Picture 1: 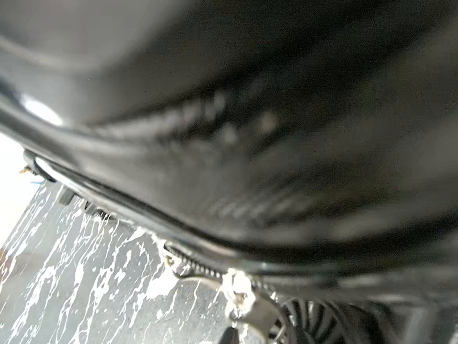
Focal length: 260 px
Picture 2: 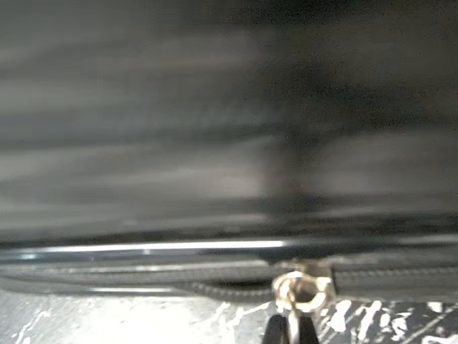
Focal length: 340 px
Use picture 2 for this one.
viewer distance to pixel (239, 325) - 7.5 inches
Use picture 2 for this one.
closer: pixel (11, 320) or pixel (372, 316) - Pixel (372, 316)
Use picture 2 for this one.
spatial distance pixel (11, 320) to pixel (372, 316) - 8.2 inches
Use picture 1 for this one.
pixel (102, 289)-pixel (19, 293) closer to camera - Pixel (102, 289)
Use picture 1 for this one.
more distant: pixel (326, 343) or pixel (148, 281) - Pixel (148, 281)
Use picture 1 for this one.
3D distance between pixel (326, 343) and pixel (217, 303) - 3.5 inches
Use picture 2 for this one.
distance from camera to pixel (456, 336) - 6.0 inches
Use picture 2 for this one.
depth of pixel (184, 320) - 7.9 inches
